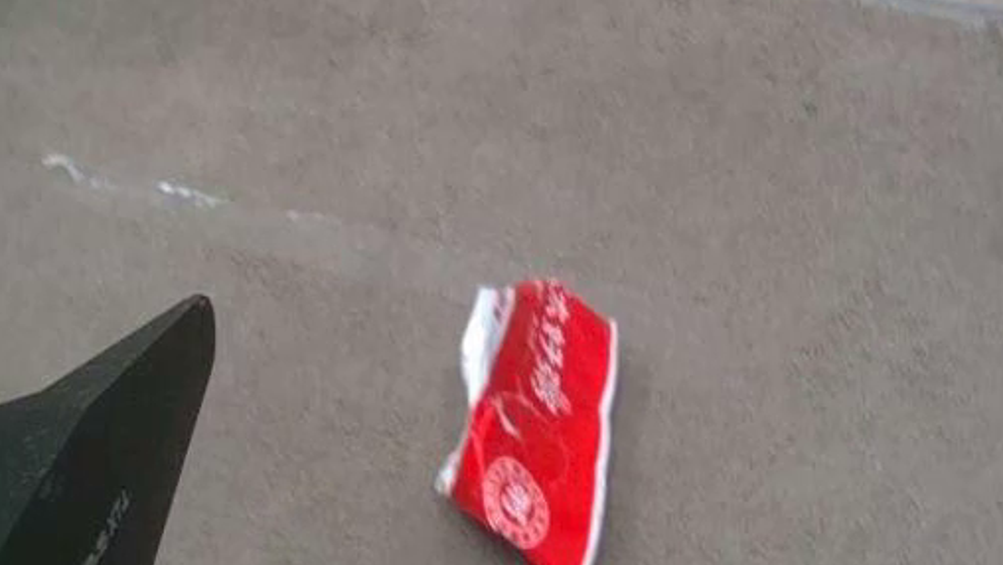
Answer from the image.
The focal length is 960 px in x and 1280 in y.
**Question:** Length of the crumpled red-and-white wrapper?
**Answer:** 15.1 cm

